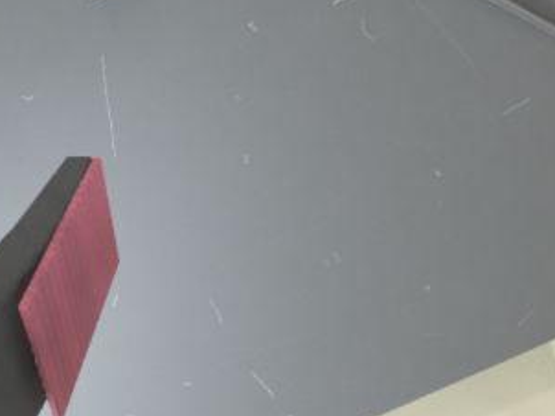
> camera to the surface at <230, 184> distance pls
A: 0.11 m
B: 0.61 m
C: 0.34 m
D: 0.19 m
C
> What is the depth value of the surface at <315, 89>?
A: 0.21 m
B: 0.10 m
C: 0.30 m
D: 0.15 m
C
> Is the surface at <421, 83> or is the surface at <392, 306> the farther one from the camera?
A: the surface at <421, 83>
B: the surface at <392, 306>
B
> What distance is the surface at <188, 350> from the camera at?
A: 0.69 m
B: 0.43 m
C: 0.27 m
B
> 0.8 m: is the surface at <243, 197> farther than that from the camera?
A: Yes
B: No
B
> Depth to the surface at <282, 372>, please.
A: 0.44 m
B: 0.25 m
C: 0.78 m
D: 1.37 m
A
